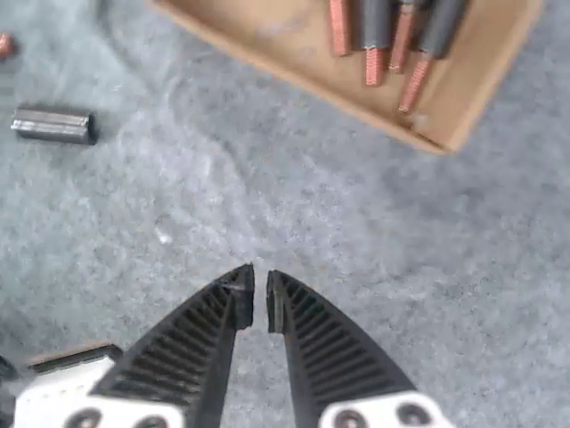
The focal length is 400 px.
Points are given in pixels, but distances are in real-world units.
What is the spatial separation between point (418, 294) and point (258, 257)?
0.10m

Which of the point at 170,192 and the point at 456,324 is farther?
the point at 456,324

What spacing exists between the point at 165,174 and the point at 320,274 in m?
0.10

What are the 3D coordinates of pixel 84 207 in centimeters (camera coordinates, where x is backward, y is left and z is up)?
(-22.2, 11.5, 0.4)

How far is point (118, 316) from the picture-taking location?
24.1cm

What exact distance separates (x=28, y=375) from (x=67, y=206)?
109 mm

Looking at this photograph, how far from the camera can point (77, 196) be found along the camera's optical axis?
0.22 meters

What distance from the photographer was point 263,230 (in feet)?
0.75

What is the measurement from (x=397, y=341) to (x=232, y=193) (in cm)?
13.8

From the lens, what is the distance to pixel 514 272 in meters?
0.24

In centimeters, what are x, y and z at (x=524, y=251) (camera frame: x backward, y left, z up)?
(-24.1, -13.8, -2.2)

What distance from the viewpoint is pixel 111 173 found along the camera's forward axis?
217 millimetres

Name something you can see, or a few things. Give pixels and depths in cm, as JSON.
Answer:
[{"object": "cardboard box", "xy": [268, 37], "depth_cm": 20.5}]

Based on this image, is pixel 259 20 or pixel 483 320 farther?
pixel 483 320

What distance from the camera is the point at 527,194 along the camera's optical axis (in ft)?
0.77

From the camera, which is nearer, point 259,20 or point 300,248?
point 259,20

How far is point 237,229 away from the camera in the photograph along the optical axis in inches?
8.99

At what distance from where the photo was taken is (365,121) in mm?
217
